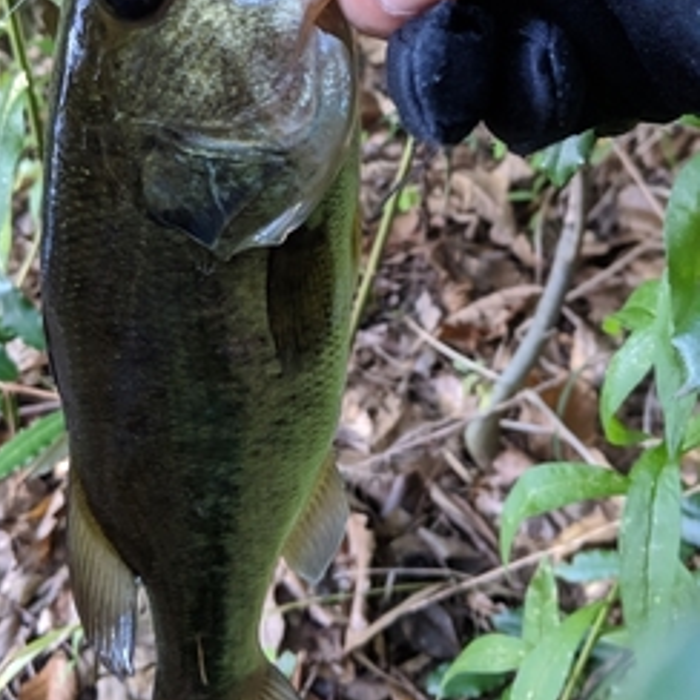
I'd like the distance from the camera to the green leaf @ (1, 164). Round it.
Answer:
Roughly 64 cm from the viewpoint.
